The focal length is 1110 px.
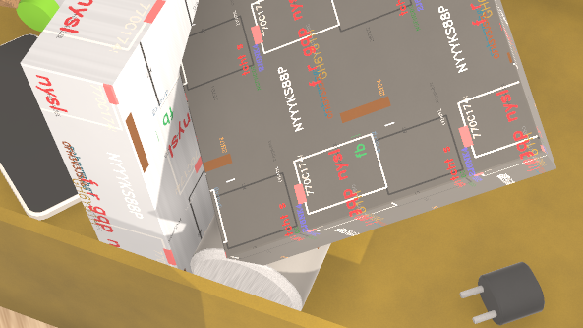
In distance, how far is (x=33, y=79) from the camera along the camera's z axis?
578mm

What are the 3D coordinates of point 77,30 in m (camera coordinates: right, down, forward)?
(-0.111, -0.070, 0.582)

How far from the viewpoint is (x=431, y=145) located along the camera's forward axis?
1.860 ft

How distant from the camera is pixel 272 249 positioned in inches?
23.94

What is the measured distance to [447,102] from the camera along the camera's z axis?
1.862ft

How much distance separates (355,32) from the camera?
590 mm

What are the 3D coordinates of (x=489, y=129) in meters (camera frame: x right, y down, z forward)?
(0.100, -0.017, 0.558)

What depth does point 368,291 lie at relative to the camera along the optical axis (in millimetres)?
719

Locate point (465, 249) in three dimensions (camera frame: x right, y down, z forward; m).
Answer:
(0.116, 0.057, 0.736)

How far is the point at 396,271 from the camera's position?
28.63 inches

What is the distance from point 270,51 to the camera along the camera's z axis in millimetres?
605

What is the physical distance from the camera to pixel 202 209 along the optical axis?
27.65 inches
